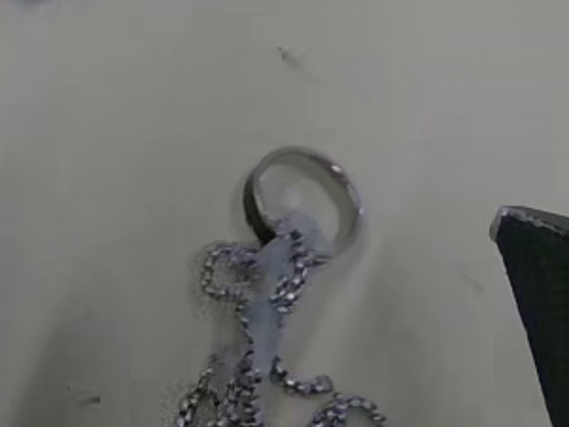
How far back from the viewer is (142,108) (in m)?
0.13

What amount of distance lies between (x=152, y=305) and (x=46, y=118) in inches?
1.56

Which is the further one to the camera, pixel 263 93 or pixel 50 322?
pixel 263 93

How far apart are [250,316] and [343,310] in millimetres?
19

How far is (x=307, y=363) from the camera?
12.3 cm

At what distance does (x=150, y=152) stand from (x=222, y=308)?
3.1 cm

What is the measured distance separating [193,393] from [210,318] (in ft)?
0.04

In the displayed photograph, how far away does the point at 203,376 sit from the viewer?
11.6 centimetres

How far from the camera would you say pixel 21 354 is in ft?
0.36

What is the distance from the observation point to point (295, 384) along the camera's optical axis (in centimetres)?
12.0

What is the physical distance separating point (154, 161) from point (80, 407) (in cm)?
4.4

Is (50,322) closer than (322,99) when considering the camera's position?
Yes

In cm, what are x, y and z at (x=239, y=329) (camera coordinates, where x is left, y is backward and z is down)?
(0.8, -12.1, 1.9)

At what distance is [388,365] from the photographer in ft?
0.40

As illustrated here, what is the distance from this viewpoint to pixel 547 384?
0.318ft

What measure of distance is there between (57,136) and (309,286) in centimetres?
5.1

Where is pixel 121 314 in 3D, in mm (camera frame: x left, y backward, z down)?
(26, -117, 16)

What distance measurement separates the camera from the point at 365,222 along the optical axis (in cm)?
13.3

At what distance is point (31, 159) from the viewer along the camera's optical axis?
0.12 m

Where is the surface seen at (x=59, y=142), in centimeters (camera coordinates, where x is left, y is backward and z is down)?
(4.0, -12.7, -1.2)
